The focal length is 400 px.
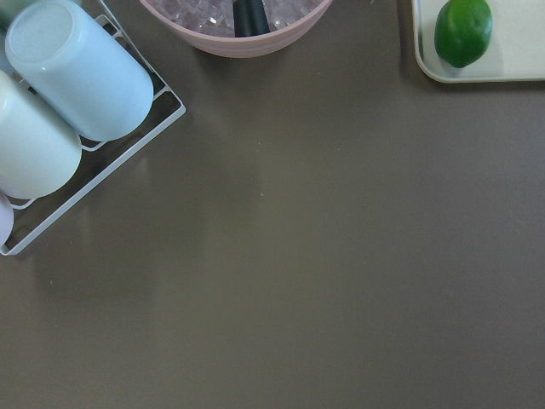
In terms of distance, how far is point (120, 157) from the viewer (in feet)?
1.277

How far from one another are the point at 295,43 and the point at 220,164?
14.7 centimetres

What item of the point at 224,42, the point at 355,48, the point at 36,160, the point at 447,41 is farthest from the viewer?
the point at 355,48

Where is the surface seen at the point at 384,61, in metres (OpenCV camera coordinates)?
(0.115, -0.149, 0.407)

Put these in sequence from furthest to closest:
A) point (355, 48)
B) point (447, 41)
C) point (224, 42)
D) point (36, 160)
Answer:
point (355, 48)
point (447, 41)
point (224, 42)
point (36, 160)

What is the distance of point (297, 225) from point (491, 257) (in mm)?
192

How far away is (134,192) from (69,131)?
104mm

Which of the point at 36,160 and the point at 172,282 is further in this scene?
the point at 172,282

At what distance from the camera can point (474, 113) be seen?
40.1 cm

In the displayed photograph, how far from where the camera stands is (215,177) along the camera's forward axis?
39.7 cm

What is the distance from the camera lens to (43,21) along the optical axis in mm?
248

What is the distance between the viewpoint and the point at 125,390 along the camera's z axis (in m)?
0.377

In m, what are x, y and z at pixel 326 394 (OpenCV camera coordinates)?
(0.051, 0.178, 0.375)

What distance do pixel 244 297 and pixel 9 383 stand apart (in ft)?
0.790

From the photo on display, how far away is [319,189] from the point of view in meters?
0.395

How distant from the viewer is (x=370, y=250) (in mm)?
388

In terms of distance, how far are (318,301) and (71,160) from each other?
249mm

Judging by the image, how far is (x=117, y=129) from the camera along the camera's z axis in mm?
305

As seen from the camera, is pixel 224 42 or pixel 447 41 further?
pixel 447 41

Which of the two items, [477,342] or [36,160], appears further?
[477,342]

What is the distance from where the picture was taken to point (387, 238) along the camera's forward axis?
1.278 feet

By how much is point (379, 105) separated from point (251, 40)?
0.519ft

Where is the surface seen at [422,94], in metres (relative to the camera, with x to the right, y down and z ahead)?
(0.153, -0.115, 0.403)
